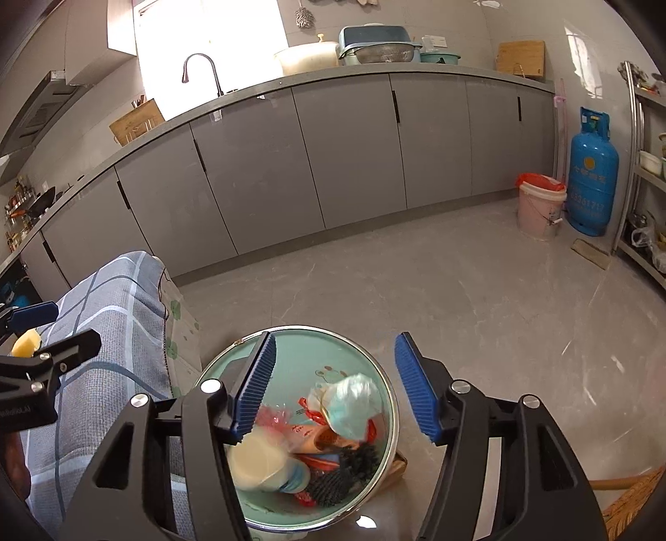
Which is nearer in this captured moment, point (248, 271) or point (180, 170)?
point (180, 170)

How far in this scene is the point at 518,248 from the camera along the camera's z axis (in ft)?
2.99

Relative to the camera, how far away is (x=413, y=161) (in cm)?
104.6

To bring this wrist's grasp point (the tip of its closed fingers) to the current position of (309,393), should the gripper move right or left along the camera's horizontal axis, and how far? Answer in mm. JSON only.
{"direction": "left", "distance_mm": 36}

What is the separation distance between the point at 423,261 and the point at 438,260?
6.0 centimetres

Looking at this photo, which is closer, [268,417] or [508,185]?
[268,417]

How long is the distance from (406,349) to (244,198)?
3.443 feet

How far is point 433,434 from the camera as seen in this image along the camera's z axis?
62mm

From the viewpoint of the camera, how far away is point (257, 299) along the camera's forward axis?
1.00m

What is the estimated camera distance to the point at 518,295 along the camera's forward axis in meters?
0.73

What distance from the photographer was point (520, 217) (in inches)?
38.32

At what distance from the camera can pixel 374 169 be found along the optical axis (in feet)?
3.42

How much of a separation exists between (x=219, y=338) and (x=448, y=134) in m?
1.31

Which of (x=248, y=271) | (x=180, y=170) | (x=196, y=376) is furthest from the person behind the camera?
(x=248, y=271)

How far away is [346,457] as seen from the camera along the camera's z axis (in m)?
0.21

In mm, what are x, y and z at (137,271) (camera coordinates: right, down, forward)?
(-357, -4, 366)

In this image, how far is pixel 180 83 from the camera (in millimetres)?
1009

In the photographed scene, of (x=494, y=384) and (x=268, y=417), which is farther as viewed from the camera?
(x=494, y=384)

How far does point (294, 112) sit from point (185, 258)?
2.697 feet

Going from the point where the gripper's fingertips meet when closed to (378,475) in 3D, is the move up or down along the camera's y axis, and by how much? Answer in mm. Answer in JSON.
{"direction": "down", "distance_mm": 117}

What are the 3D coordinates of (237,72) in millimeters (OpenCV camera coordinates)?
(-563, -1173, 1079)

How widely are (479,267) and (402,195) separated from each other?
1.609 feet

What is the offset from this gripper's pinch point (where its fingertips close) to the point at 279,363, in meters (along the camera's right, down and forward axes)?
(-0.072, 0.079, 0.183)

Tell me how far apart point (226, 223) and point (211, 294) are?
1.085 feet

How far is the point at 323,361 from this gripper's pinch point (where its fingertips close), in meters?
0.19

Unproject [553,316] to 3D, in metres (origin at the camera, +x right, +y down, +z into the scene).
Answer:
(0.724, 0.143, 0.609)

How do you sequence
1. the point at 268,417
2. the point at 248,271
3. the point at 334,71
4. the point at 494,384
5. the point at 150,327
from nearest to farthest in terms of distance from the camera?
the point at 150,327 < the point at 268,417 < the point at 494,384 < the point at 334,71 < the point at 248,271
